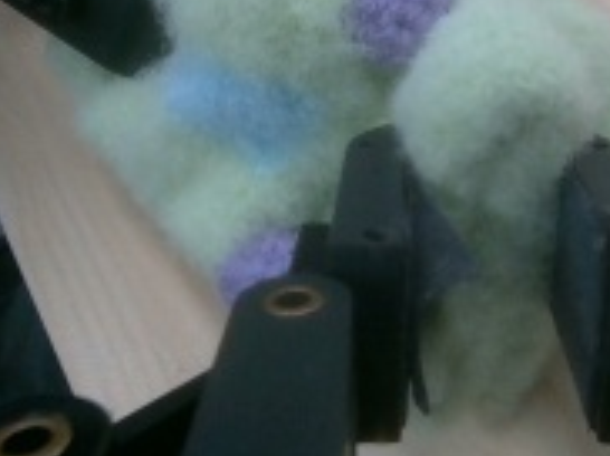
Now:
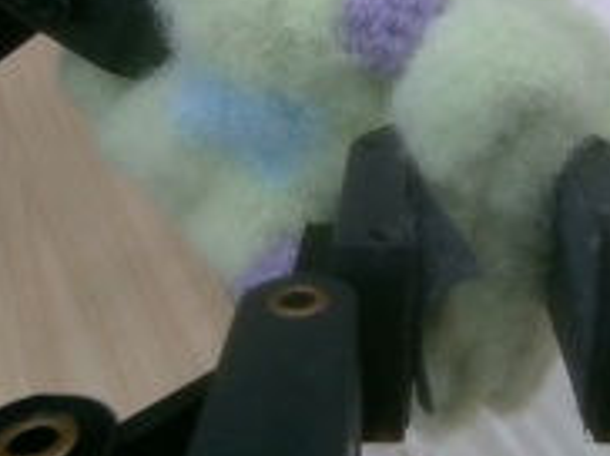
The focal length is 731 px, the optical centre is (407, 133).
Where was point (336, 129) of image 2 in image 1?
moved
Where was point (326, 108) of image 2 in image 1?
moved
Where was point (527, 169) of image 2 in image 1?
moved
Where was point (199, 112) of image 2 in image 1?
moved
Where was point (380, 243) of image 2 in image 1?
on the gripper
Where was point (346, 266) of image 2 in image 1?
on the gripper
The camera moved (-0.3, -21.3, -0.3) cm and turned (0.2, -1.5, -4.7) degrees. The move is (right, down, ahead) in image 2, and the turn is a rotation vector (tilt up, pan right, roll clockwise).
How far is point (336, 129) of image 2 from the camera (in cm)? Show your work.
In image 1: it moved, so can't triangulate
Depth ≈ 9.6 cm
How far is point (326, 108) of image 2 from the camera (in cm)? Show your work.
In image 1: it moved, so can't triangulate
Depth ≈ 9.5 cm
